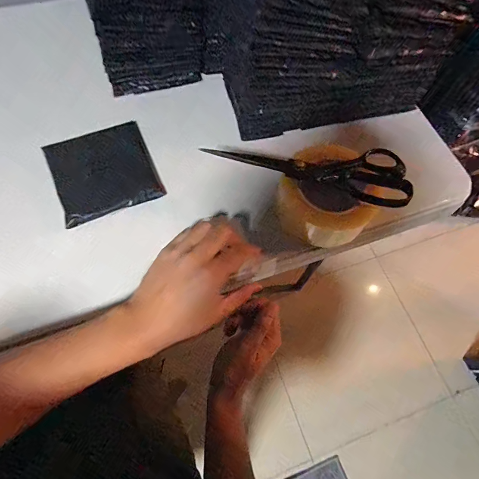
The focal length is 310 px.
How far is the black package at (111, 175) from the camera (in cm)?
42.1
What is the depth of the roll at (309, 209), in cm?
38.6
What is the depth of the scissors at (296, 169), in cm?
37.6
